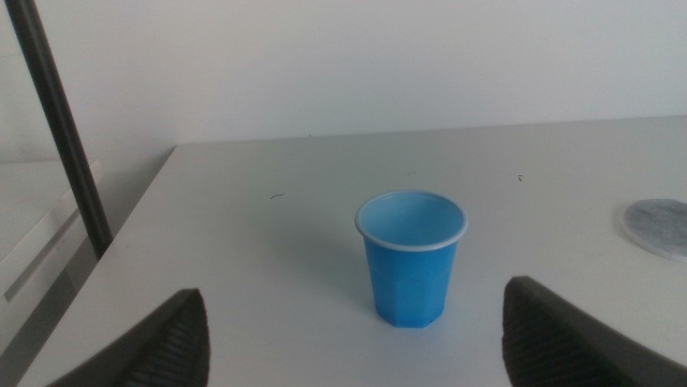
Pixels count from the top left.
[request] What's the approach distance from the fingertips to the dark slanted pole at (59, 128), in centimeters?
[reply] 29.9 centimeters
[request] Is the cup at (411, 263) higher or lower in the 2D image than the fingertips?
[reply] Higher
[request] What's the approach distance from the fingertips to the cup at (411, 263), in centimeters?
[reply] 16.5 centimeters
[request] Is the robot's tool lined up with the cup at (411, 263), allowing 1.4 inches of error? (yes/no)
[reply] No
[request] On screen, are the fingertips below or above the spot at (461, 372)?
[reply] Above
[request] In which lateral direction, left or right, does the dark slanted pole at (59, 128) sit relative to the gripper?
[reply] Left
